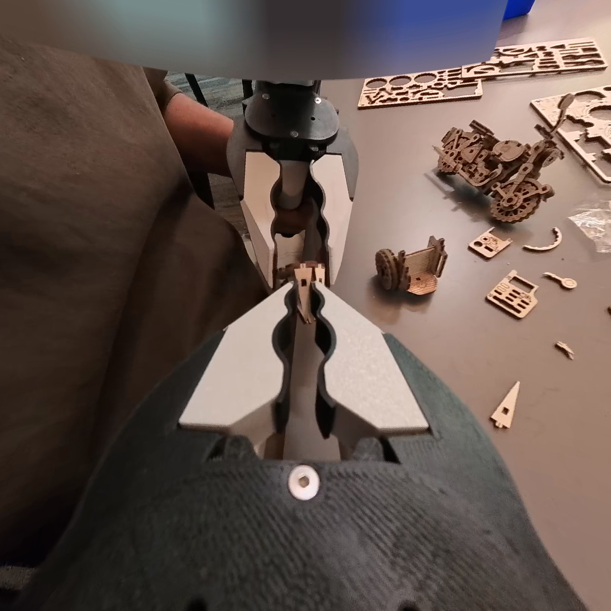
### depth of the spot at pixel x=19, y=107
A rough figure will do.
Roughly 5 in from the viewpoint.

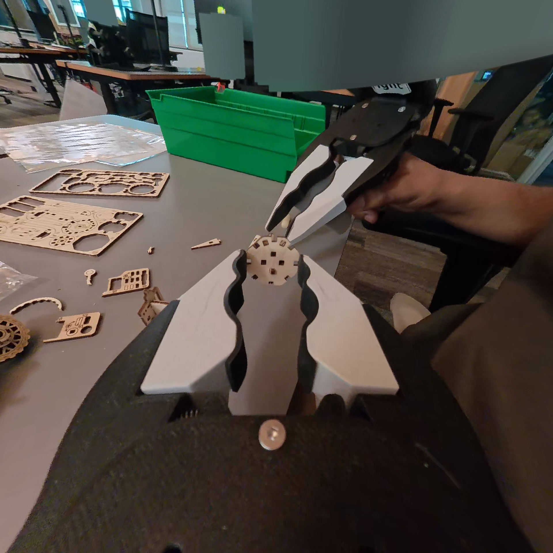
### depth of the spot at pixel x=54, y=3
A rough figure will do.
Roughly 103 in from the viewpoint.

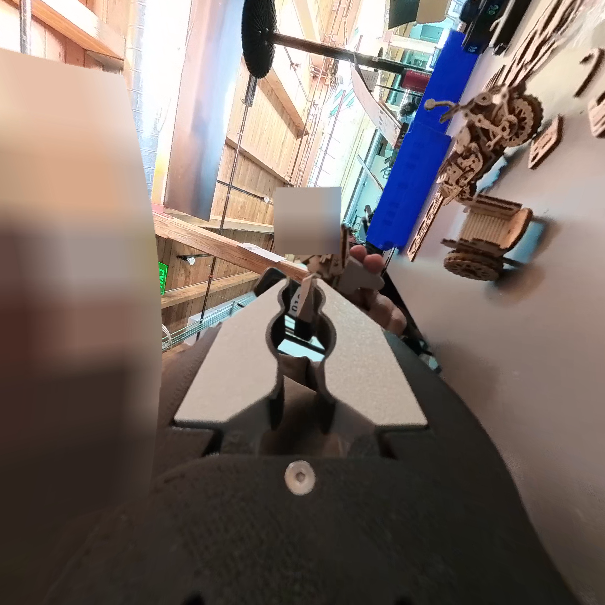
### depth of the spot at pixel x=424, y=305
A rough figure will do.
Roughly 12 in from the viewpoint.

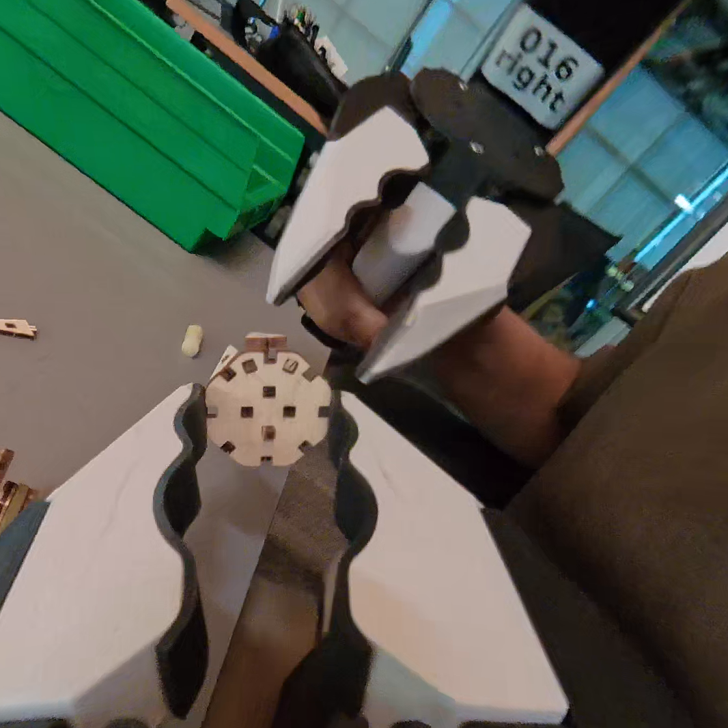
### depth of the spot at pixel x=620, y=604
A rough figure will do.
Roughly 8 in from the viewpoint.

